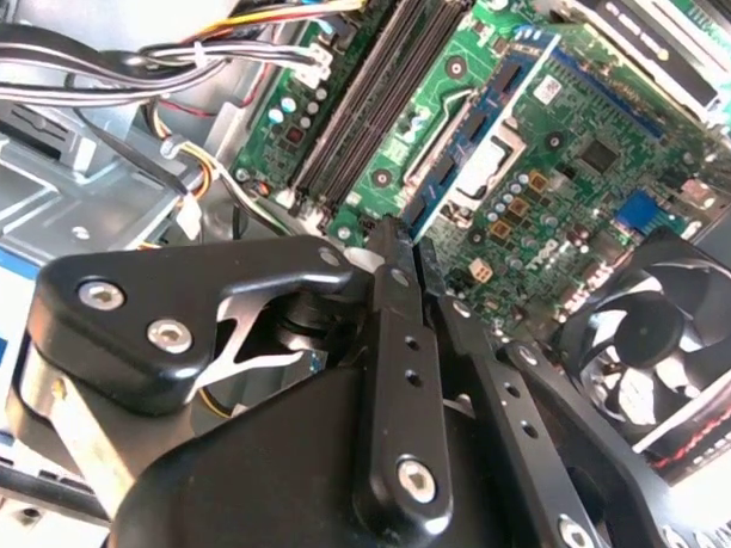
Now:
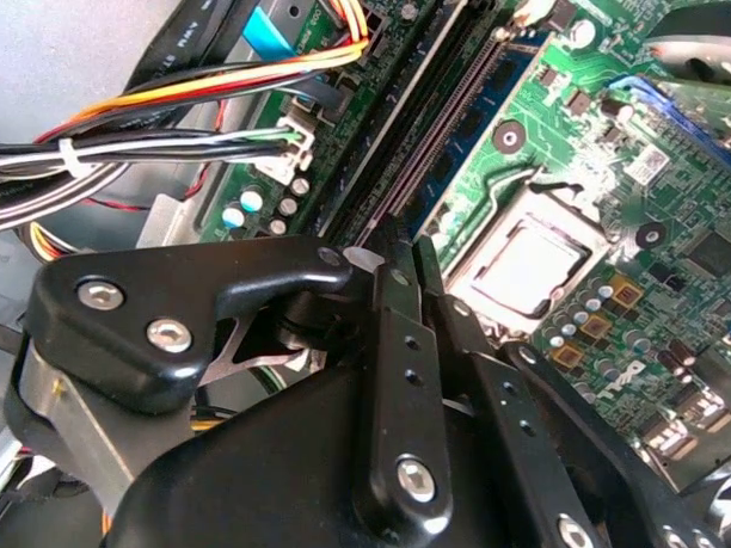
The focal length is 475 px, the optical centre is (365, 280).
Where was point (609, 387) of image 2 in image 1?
[534, 260]
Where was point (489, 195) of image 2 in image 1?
[443, 107]
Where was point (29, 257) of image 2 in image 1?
[144, 135]
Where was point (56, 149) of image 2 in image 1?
[192, 46]
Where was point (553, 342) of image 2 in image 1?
[490, 217]
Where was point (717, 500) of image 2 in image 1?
[592, 316]
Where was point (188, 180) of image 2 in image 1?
[244, 95]
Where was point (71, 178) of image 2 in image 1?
[194, 67]
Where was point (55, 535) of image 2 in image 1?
hidden
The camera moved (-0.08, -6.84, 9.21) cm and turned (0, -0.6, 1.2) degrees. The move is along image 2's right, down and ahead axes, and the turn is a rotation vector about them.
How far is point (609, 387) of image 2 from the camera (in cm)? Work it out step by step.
In image 1: (534, 260)
Lens distortion: small
Without the rotation = (534, 260) rotated by (0, 0.6, -1.2) degrees = (539, 256)
Shift in y = 256 - 387 = -131 px
Pixels from centre = 256 - 280 = -24 px
Depth = (focal length * move down - pixels from centre * move ahead) / shift = (475 * (-6.84) - (-24) * 9.21) / (-131) = (-3249 - (-221.04)) / (-131) = -3027.96 / (-131) = 23.1 cm
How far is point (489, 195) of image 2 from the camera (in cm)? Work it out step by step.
In image 1: (443, 107)
Lens distortion: small
Without the rotation = (443, 107) rotated by (0, 0.6, -1.2) degrees = (444, 105)
Shift in y = 105 - 195 = -90 px
Pixels from centre = 105 - 280 = -175 px
Depth = (focal length * move down - pixels from centre * move ahead) / shift = (475 * (-6.84) - (-175) * 9.21) / (-90) = (-3249 - (-1611.75)) / (-90) = -1637.25 / (-90) = 18.2 cm
